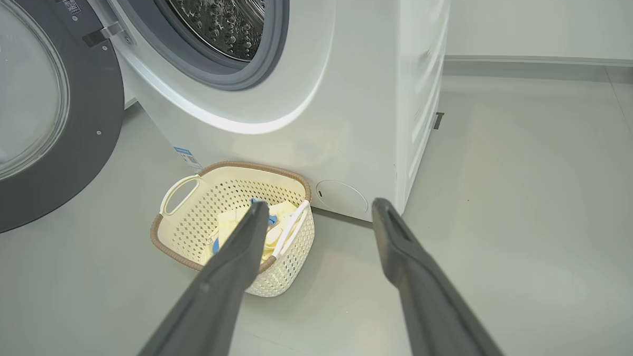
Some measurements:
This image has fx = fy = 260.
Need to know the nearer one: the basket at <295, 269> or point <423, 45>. Point <423, 45> is closest.
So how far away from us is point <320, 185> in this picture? Somewhere near 49.8 centimetres.
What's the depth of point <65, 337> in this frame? Estimated at 51.4 centimetres.
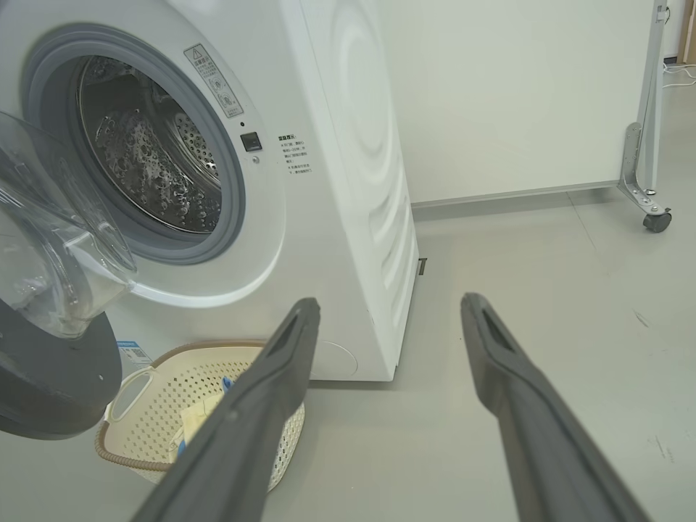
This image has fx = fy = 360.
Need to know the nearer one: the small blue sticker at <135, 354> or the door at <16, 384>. The door is closest.
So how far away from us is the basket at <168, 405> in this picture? Somewhere near 67.0 centimetres.
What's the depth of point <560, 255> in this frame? Estimated at 81.9 centimetres.
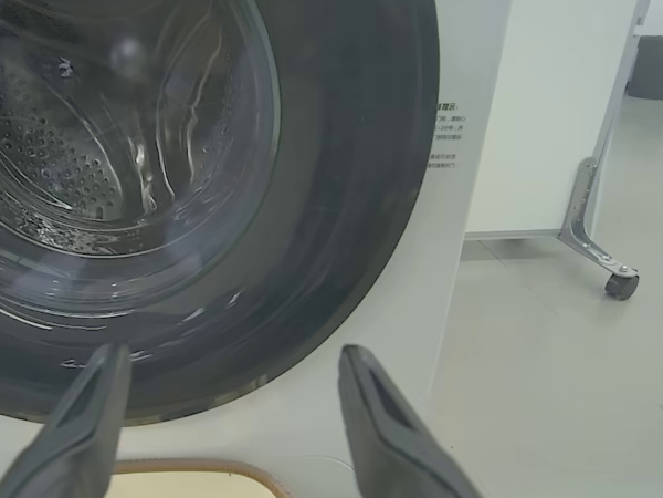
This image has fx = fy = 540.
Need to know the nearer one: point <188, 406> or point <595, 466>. Point <188, 406> is closest.
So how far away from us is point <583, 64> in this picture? Somewhere near 110.9 centimetres.
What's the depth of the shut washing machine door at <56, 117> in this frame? Estimated at 38.9 centimetres.
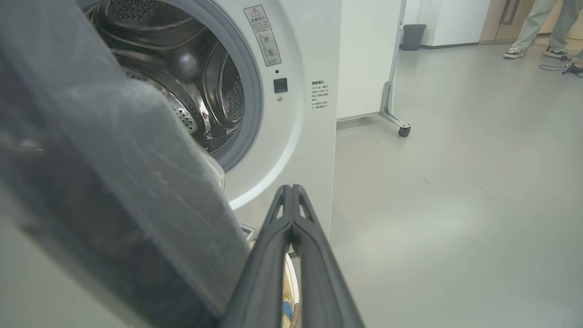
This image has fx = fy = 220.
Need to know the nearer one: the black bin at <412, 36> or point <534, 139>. Point <534, 139> is closest.
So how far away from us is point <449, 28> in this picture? Somewhere near 272.4 centimetres.
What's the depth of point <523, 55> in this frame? Estimated at 225.9 centimetres.
